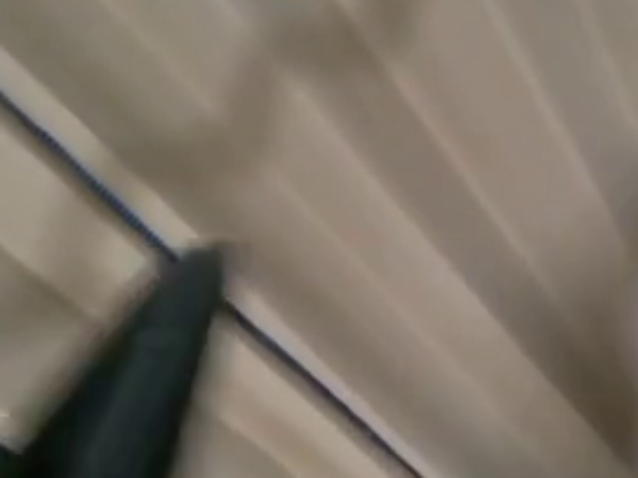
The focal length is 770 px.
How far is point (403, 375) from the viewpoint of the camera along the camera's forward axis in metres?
0.888

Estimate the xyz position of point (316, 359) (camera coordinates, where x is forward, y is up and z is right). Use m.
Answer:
(0.855, -0.136, -0.002)

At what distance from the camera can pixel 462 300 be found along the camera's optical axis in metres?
0.872

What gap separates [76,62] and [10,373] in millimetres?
311

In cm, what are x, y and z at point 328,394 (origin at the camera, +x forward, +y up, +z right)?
(89.4, -18.5, 1.1)

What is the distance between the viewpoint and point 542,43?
768 millimetres

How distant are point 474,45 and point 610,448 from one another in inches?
26.24

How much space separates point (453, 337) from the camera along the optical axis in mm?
893

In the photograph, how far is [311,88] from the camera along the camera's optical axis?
0.712 metres

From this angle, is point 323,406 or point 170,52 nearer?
point 170,52

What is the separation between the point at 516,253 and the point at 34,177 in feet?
1.668

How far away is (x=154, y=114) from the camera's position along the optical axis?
68.0 cm

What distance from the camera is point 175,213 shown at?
2.409 ft

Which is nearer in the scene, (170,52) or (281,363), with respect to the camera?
(170,52)

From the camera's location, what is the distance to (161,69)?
2.182ft

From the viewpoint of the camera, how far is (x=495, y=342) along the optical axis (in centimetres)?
91.5

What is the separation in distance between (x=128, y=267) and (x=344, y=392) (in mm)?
294

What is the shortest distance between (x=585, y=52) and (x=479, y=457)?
1.767ft

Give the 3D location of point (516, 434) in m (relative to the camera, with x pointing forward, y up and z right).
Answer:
(0.999, -0.267, 0.268)

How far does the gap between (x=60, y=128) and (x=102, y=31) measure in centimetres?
9.3
